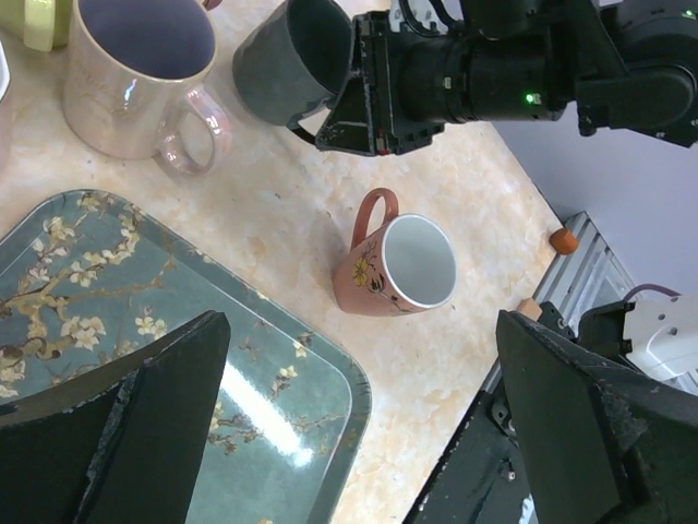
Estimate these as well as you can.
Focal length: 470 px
The distance between the lens and the mug @ 289,60 is 37 centimeters.
The distance between the lens and the surface at 490,239 is 61 centimeters.
The camera depth at the surface at 260,447 is 37 centimeters.
